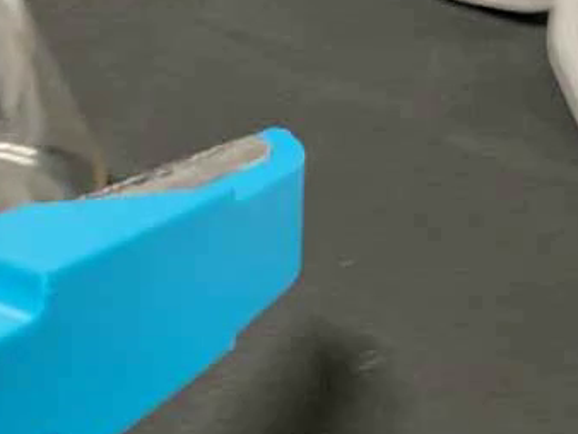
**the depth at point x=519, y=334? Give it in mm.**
238

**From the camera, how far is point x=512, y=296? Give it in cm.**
24.9

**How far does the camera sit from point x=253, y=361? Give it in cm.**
21.5

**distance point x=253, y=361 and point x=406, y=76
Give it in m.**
0.167

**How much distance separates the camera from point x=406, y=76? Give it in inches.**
13.1

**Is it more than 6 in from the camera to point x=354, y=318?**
yes

